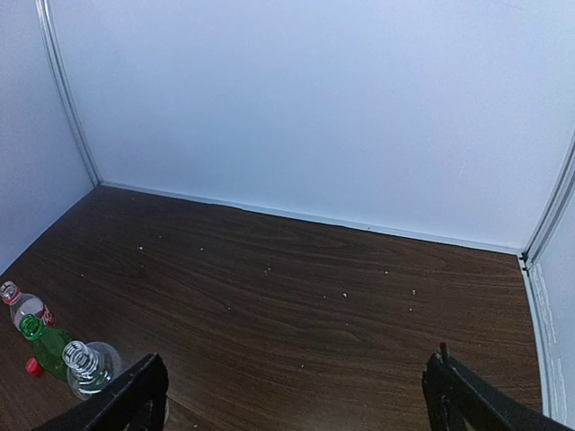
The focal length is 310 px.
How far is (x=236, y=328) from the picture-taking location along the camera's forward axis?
0.42m

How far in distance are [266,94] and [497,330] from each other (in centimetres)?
55.0

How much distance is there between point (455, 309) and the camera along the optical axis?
415 millimetres

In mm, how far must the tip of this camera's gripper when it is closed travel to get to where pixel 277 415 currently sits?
296

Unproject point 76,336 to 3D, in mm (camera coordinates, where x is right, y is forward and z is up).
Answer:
(-365, 399, -208)

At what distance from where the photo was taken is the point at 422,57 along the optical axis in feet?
1.28

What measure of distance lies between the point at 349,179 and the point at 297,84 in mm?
195

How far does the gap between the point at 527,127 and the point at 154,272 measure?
700 mm

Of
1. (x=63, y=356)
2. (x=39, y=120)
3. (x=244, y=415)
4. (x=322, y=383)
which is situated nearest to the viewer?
(x=63, y=356)

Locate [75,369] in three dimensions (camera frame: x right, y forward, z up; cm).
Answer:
(-19.9, 20.6, -14.3)

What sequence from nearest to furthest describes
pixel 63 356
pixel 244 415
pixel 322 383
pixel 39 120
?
pixel 63 356 → pixel 244 415 → pixel 322 383 → pixel 39 120

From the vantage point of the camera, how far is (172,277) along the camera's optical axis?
0.51m

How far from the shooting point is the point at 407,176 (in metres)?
0.51

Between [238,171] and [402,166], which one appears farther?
[238,171]

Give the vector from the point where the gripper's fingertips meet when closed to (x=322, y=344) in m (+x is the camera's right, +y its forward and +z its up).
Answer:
(0.040, 0.303, -0.126)

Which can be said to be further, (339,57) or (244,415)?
(339,57)

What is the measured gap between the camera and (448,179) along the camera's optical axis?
1.600 feet

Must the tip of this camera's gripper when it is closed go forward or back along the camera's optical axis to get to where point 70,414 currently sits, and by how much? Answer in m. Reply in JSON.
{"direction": "back", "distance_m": 0.042}

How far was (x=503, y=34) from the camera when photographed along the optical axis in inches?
12.60

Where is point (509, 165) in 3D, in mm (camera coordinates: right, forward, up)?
(377, 430, 83)

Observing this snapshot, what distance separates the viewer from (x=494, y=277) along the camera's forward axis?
450 millimetres

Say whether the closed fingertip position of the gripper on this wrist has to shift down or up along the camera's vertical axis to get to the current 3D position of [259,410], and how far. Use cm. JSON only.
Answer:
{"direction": "down", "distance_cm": 18.9}

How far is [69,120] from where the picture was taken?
0.70 m

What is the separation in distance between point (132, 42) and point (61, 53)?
0.31 metres

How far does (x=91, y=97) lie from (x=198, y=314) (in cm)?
64.0

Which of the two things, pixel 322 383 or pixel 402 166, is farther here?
pixel 402 166

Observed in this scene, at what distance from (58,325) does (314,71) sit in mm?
633
